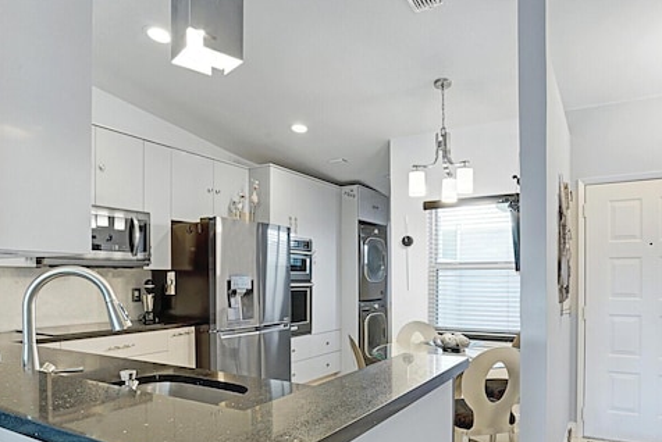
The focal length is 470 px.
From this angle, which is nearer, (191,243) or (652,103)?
(652,103)

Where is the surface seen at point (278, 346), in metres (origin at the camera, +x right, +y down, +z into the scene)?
(-0.49, 1.21, 4.49)

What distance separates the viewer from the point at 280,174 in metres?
5.09

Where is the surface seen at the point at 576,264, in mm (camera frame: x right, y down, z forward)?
(1979, 352, 3578)

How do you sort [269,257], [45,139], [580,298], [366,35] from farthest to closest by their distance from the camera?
[269,257], [580,298], [366,35], [45,139]

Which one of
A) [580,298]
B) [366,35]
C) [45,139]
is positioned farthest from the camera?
[580,298]

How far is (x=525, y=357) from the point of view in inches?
84.4

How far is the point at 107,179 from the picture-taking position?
386cm

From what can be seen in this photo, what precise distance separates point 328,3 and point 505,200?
84.5 inches

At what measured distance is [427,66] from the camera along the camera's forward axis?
3232 mm

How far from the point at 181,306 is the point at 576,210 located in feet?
11.2

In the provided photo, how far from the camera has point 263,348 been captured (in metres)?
4.31

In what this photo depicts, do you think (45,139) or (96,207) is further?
(96,207)

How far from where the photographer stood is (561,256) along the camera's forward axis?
2.63m

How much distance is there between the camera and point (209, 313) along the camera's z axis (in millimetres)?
3921

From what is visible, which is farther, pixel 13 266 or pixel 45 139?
pixel 13 266

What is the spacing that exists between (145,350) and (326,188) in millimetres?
2811

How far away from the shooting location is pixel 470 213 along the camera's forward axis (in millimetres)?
4092

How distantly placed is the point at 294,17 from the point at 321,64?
54cm

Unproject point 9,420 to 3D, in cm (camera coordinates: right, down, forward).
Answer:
(-54, 34, 83)

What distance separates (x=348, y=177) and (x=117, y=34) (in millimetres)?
2971

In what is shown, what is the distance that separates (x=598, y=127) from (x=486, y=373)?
2295mm

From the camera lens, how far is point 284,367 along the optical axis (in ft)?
14.9
